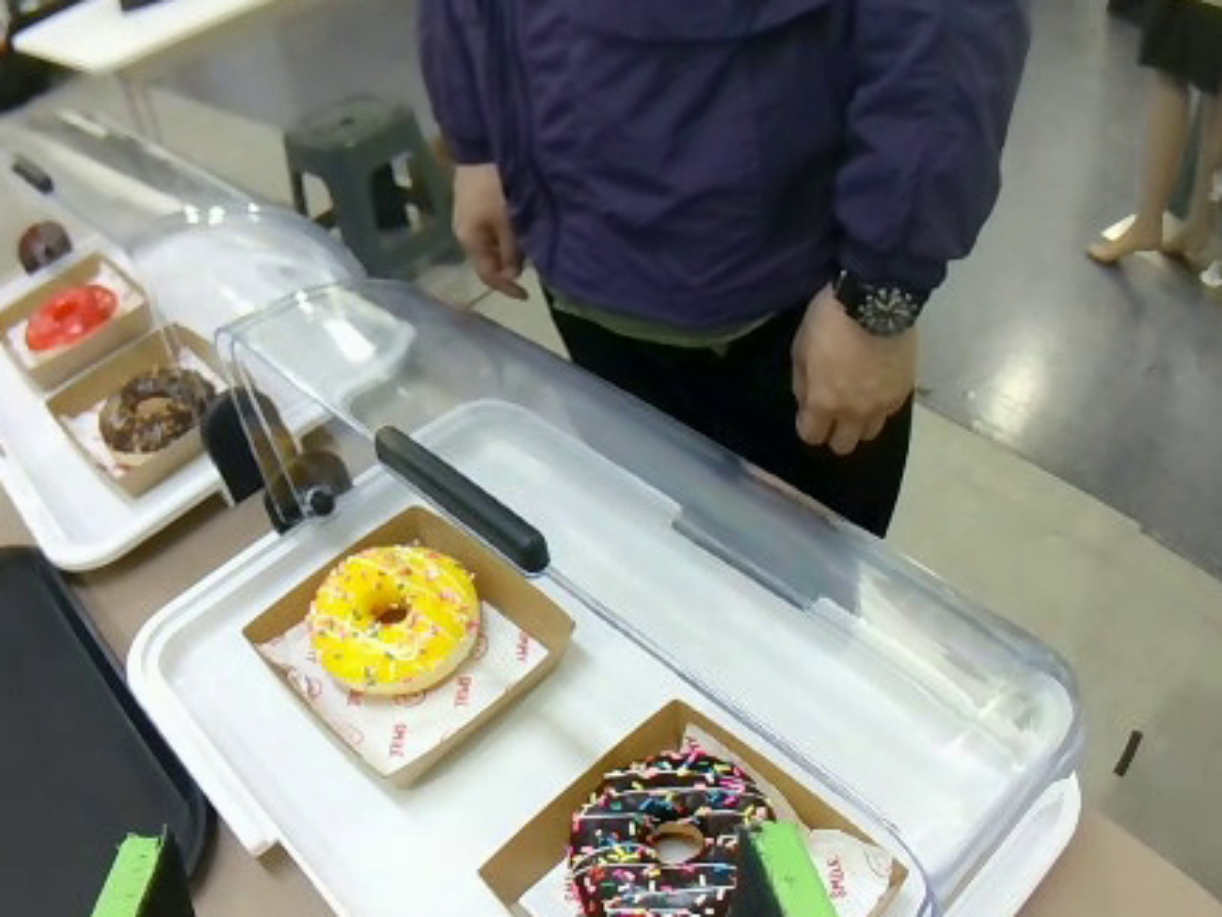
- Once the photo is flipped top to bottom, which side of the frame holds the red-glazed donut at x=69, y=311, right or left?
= left
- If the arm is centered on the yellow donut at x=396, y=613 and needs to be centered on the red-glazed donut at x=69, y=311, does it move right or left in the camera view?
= left
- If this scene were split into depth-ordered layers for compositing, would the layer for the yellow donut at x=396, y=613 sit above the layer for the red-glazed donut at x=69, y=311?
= yes
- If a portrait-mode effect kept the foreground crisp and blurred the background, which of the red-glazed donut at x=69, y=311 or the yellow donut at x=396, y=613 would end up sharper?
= the yellow donut
